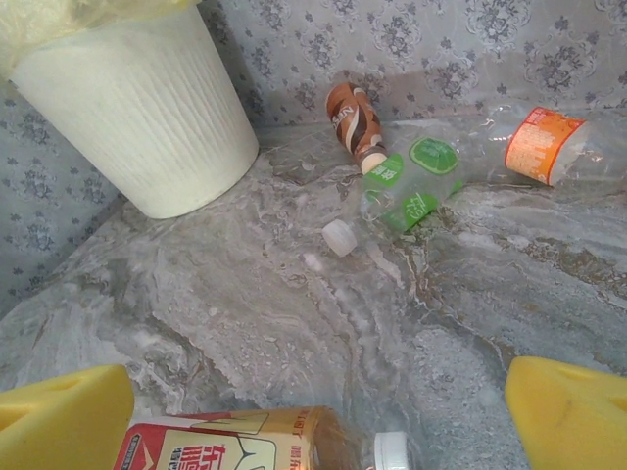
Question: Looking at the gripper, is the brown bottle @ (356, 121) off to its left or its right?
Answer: right

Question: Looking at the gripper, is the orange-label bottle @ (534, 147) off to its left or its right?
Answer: right

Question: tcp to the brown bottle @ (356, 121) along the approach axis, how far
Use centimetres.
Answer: 39.9 centimetres

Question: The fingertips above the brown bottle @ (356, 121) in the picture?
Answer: no

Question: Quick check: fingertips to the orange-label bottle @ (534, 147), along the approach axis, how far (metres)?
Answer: 0.252 metres

